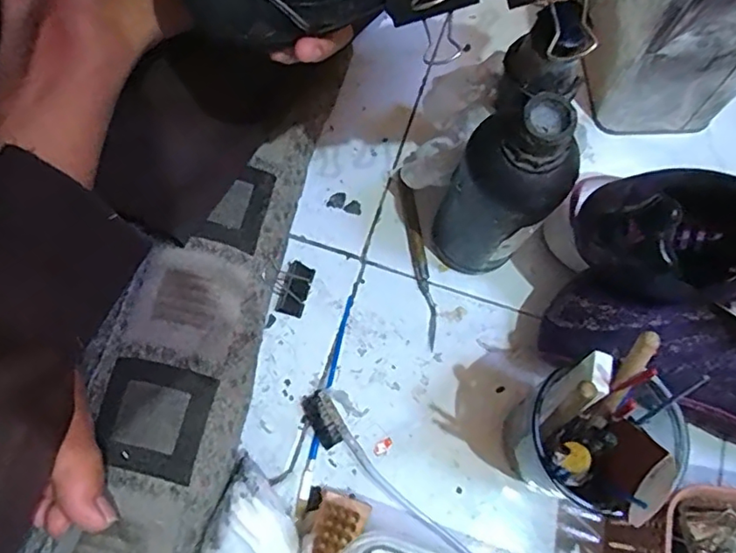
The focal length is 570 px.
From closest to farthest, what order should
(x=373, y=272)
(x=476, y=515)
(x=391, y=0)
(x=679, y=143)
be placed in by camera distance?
(x=391, y=0) < (x=476, y=515) < (x=373, y=272) < (x=679, y=143)

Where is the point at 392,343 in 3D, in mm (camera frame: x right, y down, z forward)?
(19, 52, 444)

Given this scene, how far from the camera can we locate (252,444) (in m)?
0.415

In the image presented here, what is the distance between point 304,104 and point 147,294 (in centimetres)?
19.3

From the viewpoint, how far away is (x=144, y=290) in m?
0.396

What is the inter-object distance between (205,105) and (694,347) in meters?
0.369

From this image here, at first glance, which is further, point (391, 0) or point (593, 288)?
point (593, 288)

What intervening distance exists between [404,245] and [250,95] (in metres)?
0.167

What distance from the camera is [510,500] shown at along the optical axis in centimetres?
40.7

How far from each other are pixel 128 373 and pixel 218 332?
0.064 meters

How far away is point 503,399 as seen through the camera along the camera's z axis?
1.410 ft

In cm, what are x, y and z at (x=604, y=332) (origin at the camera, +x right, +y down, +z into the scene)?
(15.5, 3.7, 37.5)

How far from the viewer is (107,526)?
1.085 feet

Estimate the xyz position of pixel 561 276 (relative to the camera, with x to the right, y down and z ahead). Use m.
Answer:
(0.154, 0.000, 0.454)

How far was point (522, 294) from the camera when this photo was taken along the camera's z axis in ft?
1.501

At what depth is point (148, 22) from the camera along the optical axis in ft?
1.166

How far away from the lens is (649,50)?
413mm

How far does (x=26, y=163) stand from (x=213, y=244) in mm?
125

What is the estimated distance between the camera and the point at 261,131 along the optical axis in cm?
43.6

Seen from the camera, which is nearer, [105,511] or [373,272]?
[105,511]

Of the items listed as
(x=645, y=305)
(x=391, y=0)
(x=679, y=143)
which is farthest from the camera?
(x=679, y=143)

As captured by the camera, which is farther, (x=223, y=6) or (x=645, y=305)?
(x=645, y=305)

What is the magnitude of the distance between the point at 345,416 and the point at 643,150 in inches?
14.09
